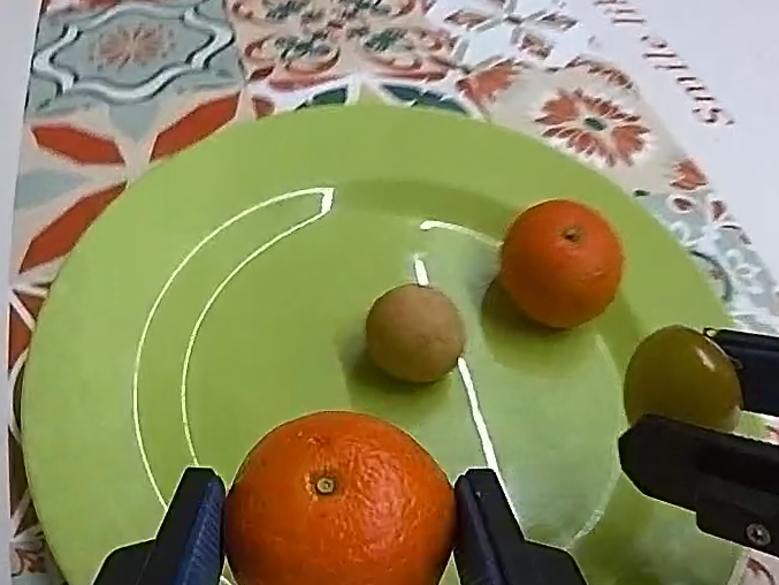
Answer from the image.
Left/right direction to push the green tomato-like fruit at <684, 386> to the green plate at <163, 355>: left.
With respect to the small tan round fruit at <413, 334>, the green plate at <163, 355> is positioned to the left in the frame.
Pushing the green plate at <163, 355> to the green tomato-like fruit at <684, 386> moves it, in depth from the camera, closer
